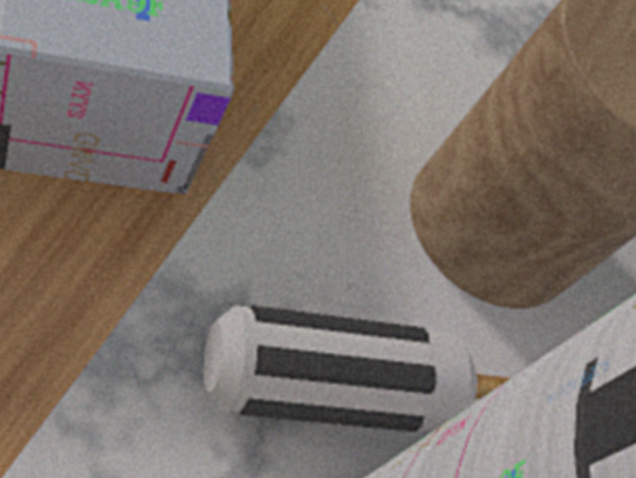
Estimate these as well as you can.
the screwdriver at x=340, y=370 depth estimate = 6 inches
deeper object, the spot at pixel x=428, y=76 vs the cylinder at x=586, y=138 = the spot at pixel x=428, y=76
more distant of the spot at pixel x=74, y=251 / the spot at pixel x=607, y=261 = the spot at pixel x=607, y=261
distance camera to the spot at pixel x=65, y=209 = 7 inches
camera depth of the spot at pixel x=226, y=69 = 6 inches
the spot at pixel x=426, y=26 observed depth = 9 inches
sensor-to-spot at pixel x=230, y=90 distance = 6 inches
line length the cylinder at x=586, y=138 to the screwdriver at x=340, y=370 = 2 inches
